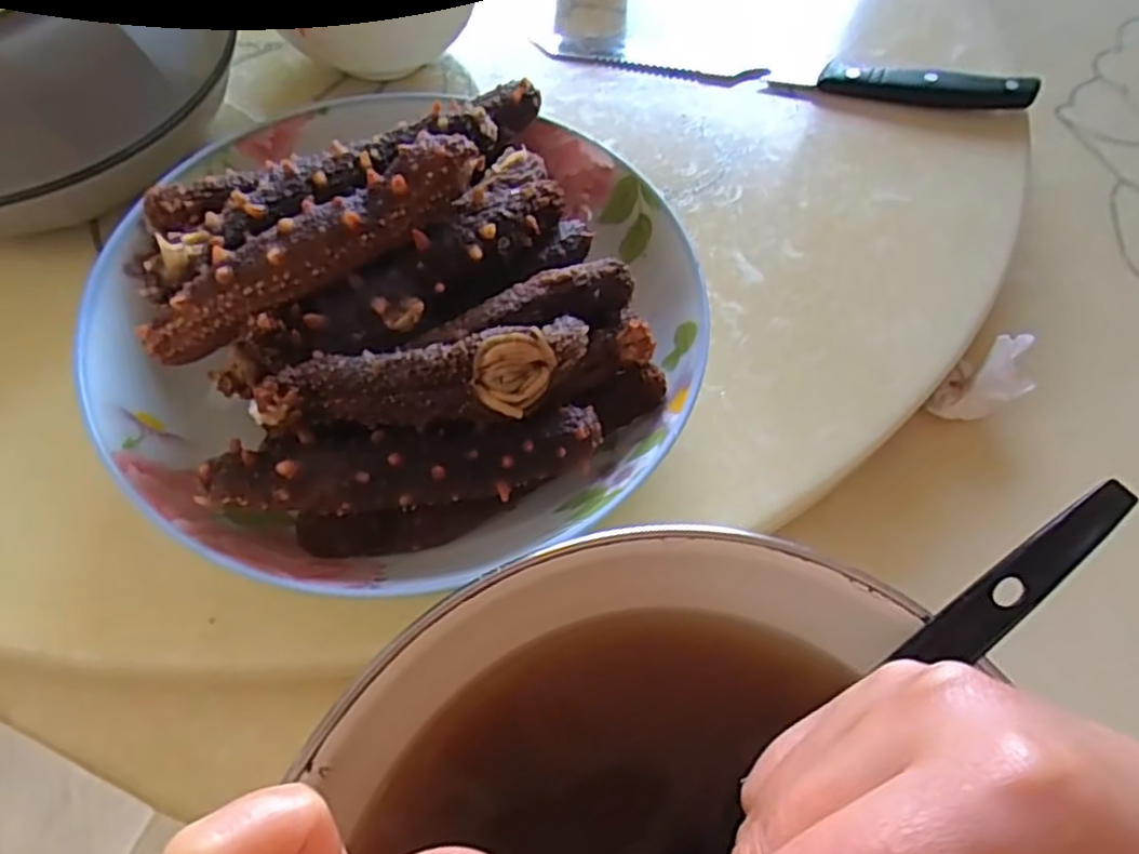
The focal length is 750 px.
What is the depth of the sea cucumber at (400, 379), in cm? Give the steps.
Opposite edges: (252, 407), (585, 355)
Physical size across the line of sight ≈ 9.3 cm
Apparent size = √((585 − 252)² + (407 − 355)²) = 337 px
Depth = focal length × physical size / apparent size = 750 × 9.3 / 337 = 20.7 cm
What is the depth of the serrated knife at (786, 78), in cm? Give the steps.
Opposite edges: (544, 55), (1037, 97)
Physical size across the line of sight ≈ 23.9 cm
Apparent size = √((1037 − 544)² + (97 − 55)²) = 495 px
Depth = focal length × physical size / apparent size = 750 × 23.9 / 495 = 36.2 cm
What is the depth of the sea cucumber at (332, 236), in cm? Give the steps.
Opposite edges: (147, 352), (478, 149)
Physical size across the line of sight ≈ 11.1 cm
Apparent size = √((478 − 147)² + (352 − 149)²) = 388 px
Depth = focal length × physical size / apparent size = 750 × 11.1 / 388 = 21.5 cm
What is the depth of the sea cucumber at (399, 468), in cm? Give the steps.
Opposite edges: (203, 491), (598, 445)
Physical size across the line of sight ≈ 11.0 cm
Apparent size = √((598 − 203)² + (491 − 445)²) = 398 px
Depth = focal length × physical size / apparent size = 750 × 11.0 / 398 = 20.7 cm
